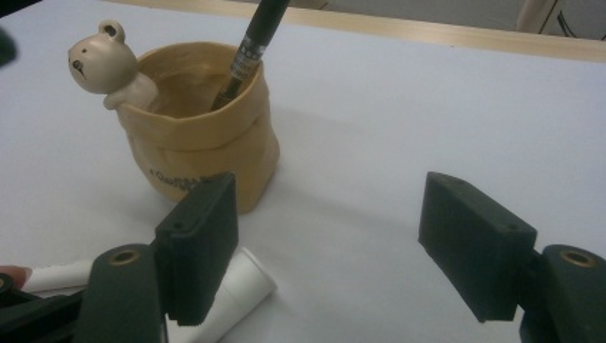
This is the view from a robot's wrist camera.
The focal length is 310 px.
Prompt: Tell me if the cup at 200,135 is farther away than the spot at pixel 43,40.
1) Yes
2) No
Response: 2

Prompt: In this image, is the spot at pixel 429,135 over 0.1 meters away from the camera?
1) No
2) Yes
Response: 2

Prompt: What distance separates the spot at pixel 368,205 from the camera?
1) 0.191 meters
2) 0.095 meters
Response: 1

